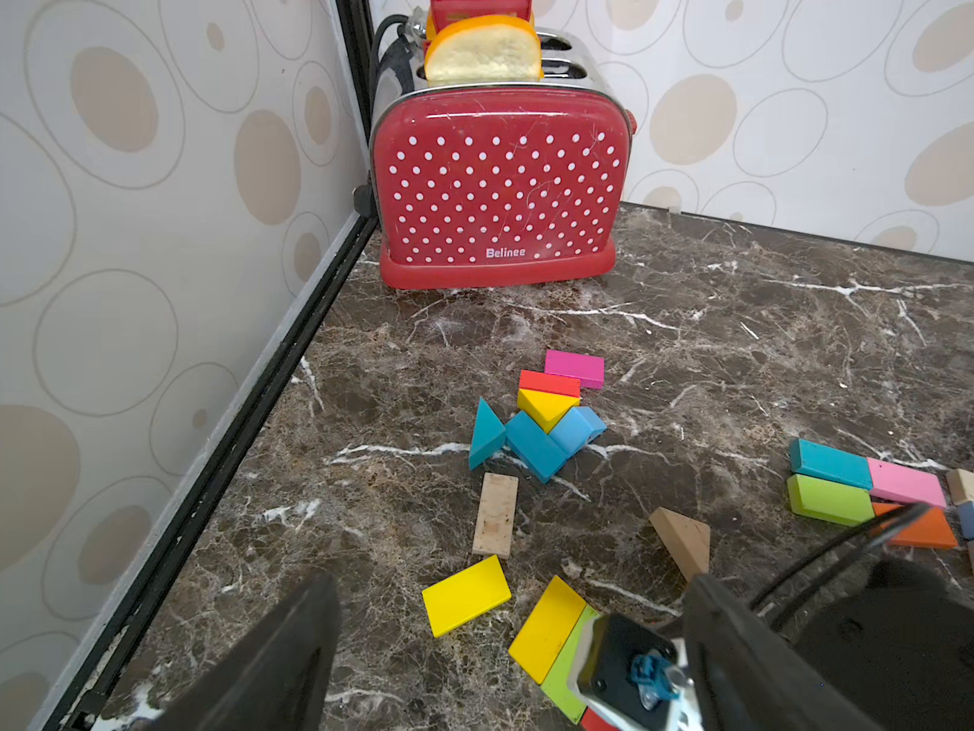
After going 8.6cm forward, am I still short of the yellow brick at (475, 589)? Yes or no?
Yes.
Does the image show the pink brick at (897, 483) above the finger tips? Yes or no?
Yes.
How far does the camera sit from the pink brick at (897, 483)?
Depth: 36.2cm.
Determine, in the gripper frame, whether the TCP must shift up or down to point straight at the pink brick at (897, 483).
To aim directly at the pink brick at (897, 483), the end effector must shift, in its own frame, down.
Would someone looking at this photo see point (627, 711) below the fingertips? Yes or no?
Yes.
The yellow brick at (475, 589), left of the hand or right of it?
From what I can see, left.
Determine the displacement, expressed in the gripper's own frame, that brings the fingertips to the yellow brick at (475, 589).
Go 2.2cm to the left, 18.7cm down and 13.7cm forward.
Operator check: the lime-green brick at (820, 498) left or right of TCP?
Right, that's it.
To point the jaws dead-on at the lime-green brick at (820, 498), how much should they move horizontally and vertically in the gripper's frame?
Shift 27.2cm to the right and 16.6cm down.
